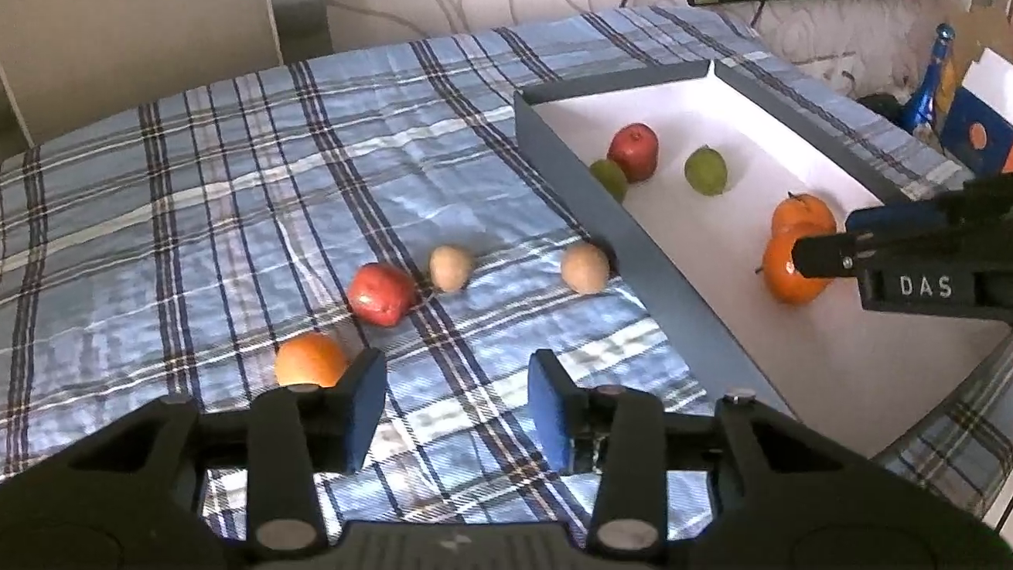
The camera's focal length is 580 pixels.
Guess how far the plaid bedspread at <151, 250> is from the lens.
32.8 cm
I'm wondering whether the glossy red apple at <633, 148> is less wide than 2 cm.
no
